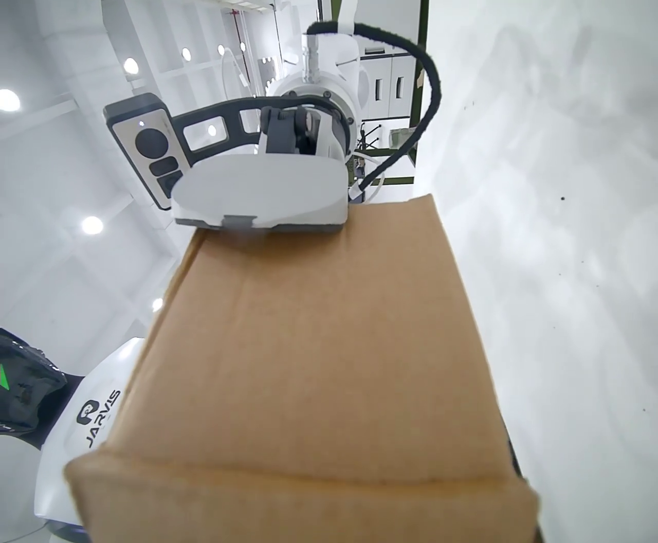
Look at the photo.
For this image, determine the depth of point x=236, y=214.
It's about 3.0 in away.
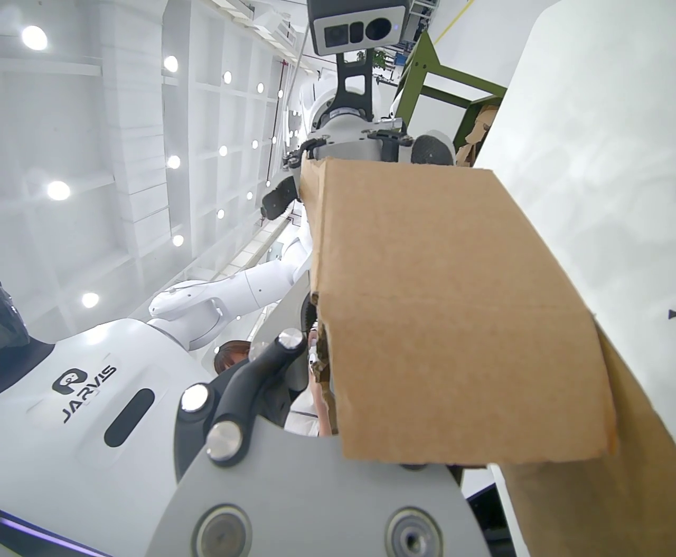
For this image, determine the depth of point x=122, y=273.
It's about 164.0 in away.
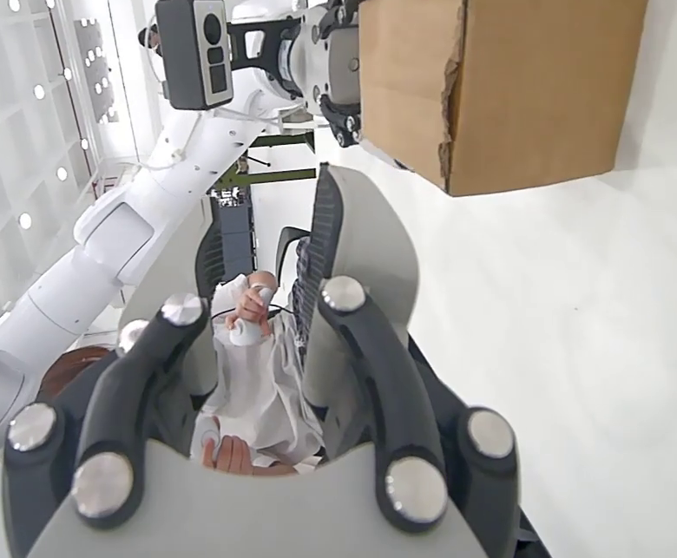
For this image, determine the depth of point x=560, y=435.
It's about 10.5 in away.
